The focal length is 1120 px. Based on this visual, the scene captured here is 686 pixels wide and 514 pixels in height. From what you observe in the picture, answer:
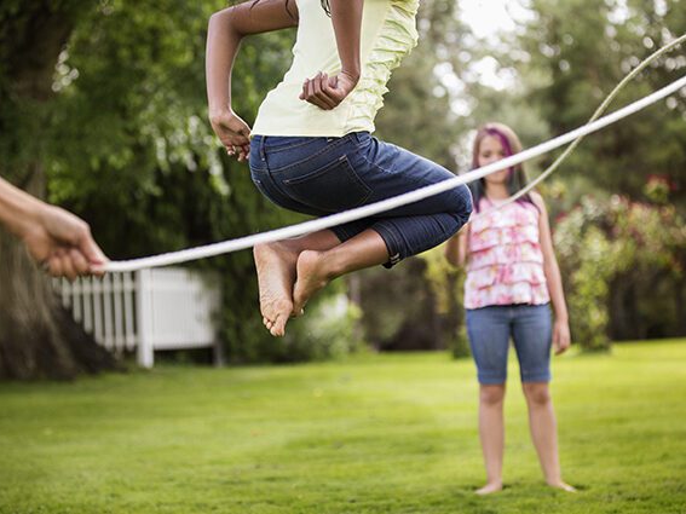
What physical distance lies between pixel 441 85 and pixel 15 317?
16885 mm

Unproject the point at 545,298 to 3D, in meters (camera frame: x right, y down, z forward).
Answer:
(0.96, 0.20, 5.30)

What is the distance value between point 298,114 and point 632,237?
52.3ft

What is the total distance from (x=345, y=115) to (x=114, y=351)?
13210mm

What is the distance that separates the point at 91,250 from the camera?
2.51 metres

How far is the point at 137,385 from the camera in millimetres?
12595

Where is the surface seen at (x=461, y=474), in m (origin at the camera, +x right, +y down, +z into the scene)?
(0.62, 1.14, 5.83)

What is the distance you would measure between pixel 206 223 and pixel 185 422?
843 cm

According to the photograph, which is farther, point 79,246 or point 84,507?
point 84,507

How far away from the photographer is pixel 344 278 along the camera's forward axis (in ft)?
75.4

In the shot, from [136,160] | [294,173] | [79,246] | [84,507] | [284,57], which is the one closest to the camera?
[79,246]

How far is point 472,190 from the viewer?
5545 millimetres

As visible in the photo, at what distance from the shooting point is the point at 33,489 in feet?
18.5

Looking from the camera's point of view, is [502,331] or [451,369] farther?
[451,369]

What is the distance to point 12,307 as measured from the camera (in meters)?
13.1

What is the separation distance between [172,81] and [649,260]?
9701 mm

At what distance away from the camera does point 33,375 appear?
42.2 feet

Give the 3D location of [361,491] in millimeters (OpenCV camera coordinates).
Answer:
(87, 1125, 5348)

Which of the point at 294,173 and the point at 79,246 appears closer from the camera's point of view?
the point at 79,246

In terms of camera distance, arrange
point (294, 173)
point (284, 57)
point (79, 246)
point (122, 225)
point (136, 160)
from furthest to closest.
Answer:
point (122, 225), point (136, 160), point (284, 57), point (294, 173), point (79, 246)

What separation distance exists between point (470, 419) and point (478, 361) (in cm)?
311

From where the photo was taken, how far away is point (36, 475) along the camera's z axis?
6089mm

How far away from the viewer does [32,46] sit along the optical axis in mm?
11960
